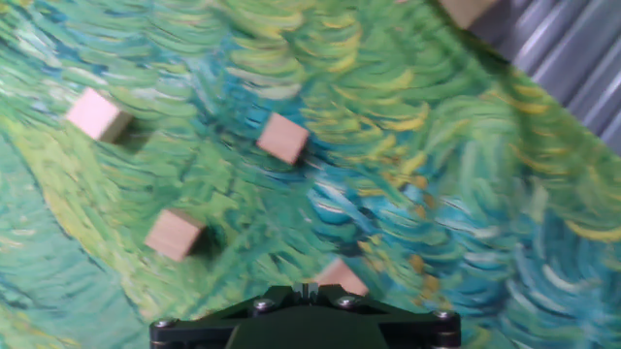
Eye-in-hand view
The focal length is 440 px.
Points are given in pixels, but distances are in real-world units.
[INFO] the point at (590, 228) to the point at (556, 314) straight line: 7.9 centimetres
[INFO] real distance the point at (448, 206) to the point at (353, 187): 8.2 centimetres
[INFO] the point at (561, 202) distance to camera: 37.6 centimetres
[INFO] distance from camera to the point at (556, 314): 37.2 centimetres
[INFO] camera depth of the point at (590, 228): 37.6 centimetres
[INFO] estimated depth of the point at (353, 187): 36.9 centimetres
